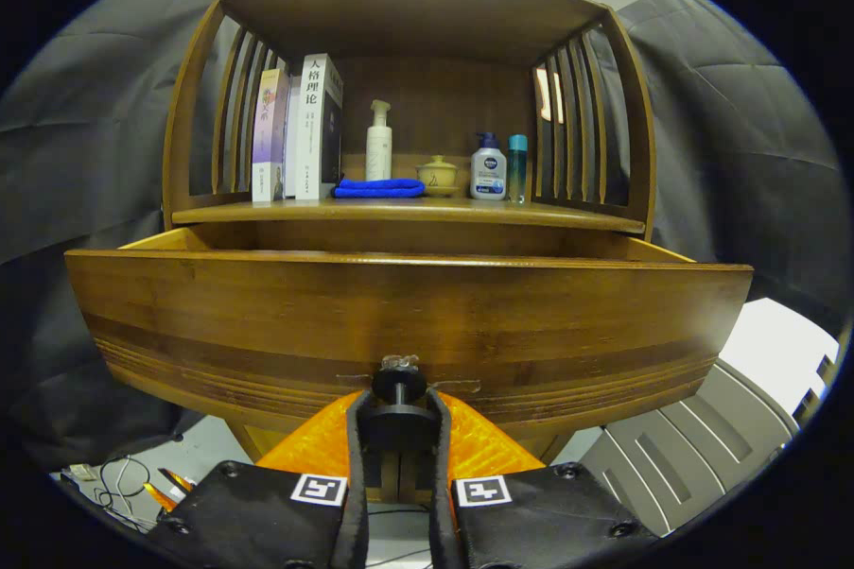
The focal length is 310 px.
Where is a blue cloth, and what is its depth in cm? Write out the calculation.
Position in the image: (393, 186)
Endpoints: (335, 188), (424, 188)
Span in the image = 424 - 335 = 89 px
Physical span ≈ 13.4 cm
Depth = focal length * physical span / span in the image = 310 * 13.4 / 89 = 46.7 cm
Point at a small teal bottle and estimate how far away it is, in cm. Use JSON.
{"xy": [515, 177], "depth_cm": 51.2}
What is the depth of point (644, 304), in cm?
13.5
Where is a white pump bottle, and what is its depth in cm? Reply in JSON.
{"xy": [381, 131], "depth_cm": 47.1}
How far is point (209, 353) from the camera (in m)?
0.149
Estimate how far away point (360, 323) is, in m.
0.140
